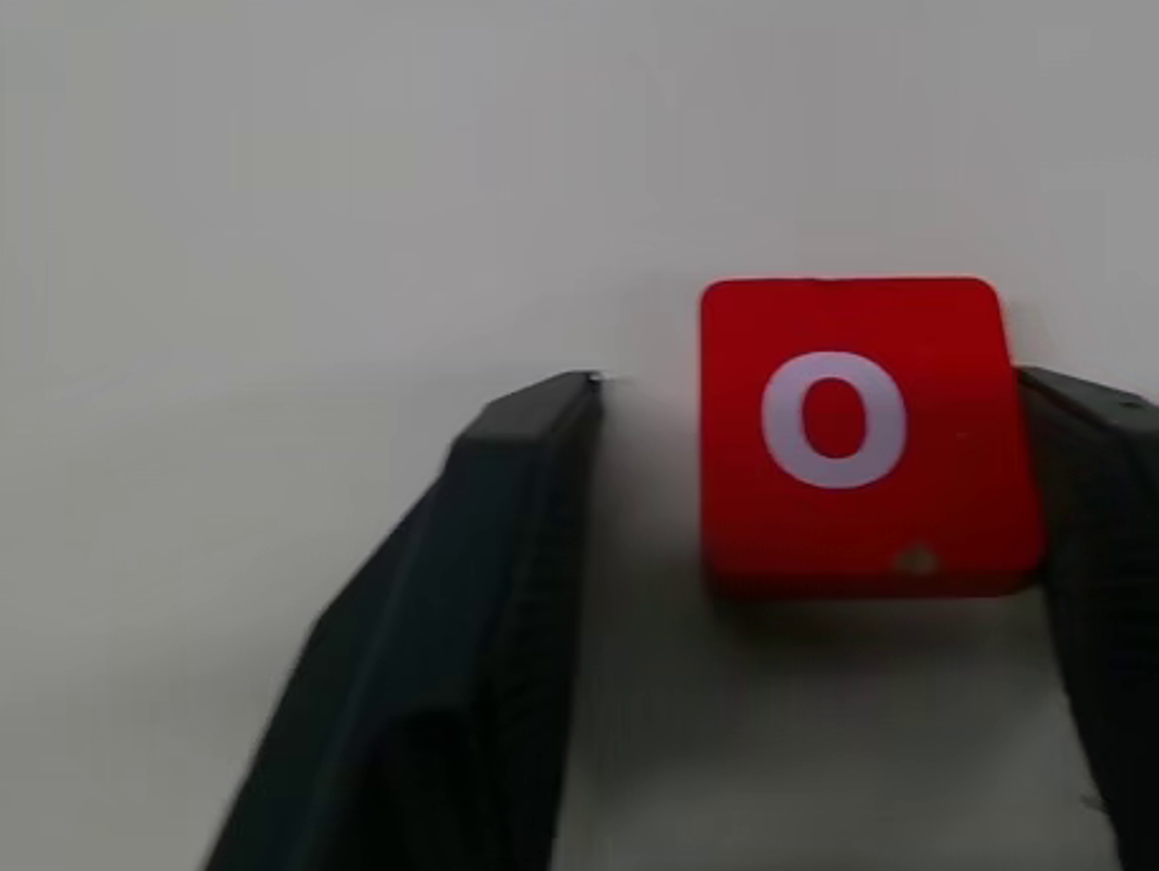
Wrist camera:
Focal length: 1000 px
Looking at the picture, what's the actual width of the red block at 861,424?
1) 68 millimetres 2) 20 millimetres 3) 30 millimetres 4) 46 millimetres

3)

